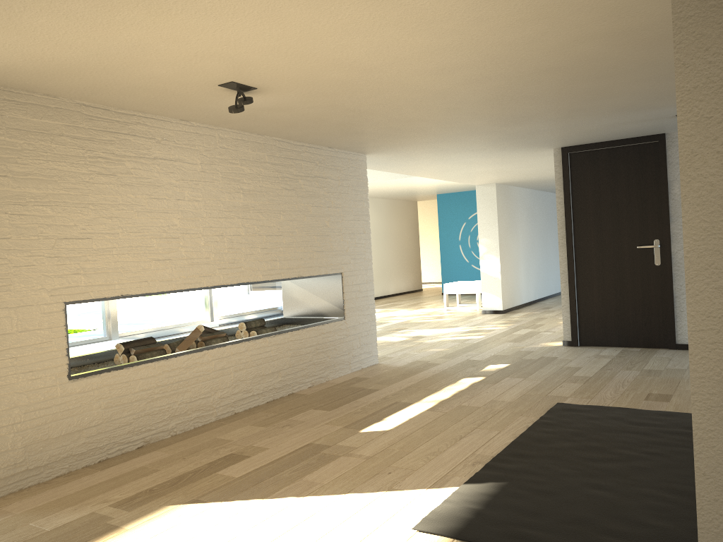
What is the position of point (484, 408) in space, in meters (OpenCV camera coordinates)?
(0.79, 0.94, 4.03)

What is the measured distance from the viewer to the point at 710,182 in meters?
1.20

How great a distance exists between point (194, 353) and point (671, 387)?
3216 millimetres

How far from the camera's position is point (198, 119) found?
13.1 ft

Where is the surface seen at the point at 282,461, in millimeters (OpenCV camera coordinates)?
(-408, 1021, 3212)

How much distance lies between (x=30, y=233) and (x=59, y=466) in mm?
1195

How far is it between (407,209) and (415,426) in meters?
11.4

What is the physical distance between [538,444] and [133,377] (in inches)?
89.1

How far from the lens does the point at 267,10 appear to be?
2.28m

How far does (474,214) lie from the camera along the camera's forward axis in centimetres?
1315

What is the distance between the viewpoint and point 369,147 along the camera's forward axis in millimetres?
5423

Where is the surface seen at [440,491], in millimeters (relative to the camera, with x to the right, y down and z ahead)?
(340, 986, 2700)

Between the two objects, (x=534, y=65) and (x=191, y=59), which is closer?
(x=191, y=59)

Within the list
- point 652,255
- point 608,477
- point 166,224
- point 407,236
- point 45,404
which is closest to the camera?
point 608,477

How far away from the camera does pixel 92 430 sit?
3357 mm

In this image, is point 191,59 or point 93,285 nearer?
point 191,59

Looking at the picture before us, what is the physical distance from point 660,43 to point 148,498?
3.17 meters

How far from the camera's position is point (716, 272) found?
1.20m

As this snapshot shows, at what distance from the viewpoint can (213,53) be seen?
2723mm

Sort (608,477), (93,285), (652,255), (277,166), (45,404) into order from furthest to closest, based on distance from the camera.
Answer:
(652,255), (277,166), (93,285), (45,404), (608,477)

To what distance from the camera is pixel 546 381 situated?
469 cm

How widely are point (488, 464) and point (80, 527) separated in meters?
1.80

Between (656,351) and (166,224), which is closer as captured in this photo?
(166,224)
